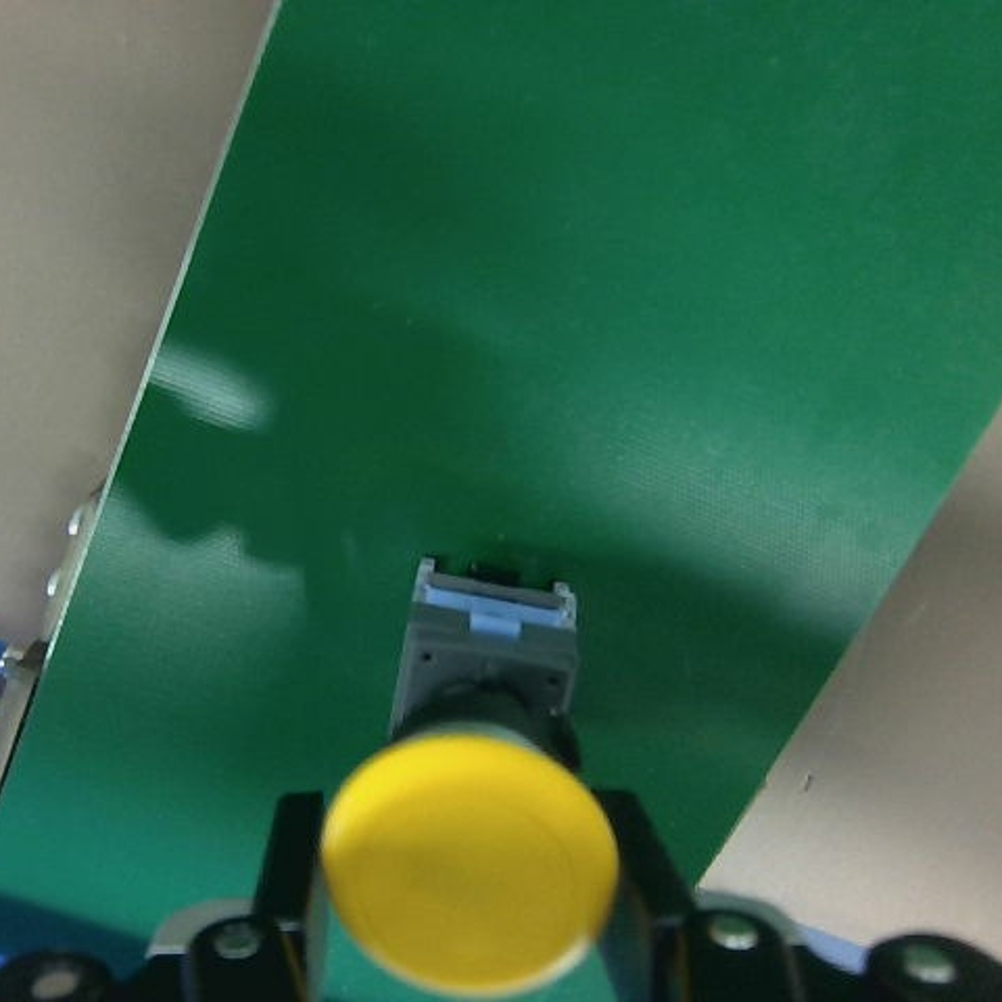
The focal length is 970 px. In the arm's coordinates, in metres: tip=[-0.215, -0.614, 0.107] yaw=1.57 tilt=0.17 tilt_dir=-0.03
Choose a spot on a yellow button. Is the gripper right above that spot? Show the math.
Yellow button: at (468, 850)
Where the gripper would land: (454, 851)
Gap right in the image ~ 0.000 m
Gap up in the image ~ 0.017 m
Image right, in the arm's axes = (cos(yaw), sin(yaw)) = (cos(1.57), sin(1.57)) = (0.001, 1.000)
Image up, in the arm's axes = (-sin(yaw), cos(yaw)) = (-1.000, 0.001)
Move = gap right * image right + gap up * image up = 0.000 * (0.001, 1.000) + 0.017 * (-1.000, 0.001) = (-0.017, 0.000) m
Target = tip + move = (-0.215, -0.614) + (-0.017, 0.000) = (-0.232, -0.614) m
Length of the move = sqrt((-0.017)**2 + 0.000**2) = 0.017 m
Lined up (within 0.02 m)? 0.017 < 0.02, so yes
